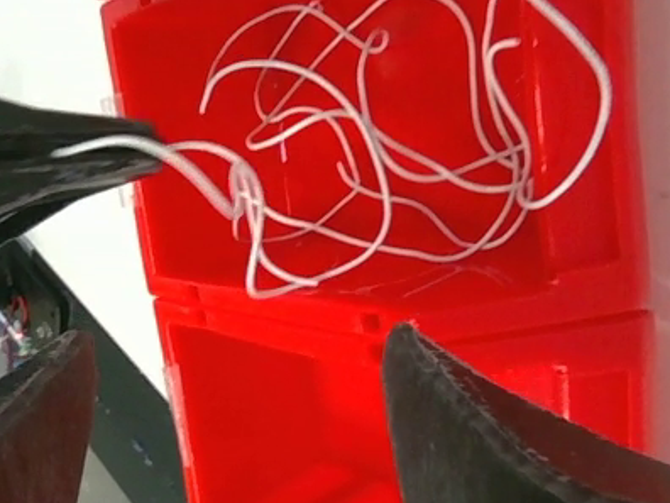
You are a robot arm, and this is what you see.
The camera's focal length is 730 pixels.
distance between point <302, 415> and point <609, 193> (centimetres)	19.9
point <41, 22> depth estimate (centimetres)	47.5
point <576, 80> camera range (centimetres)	20.1
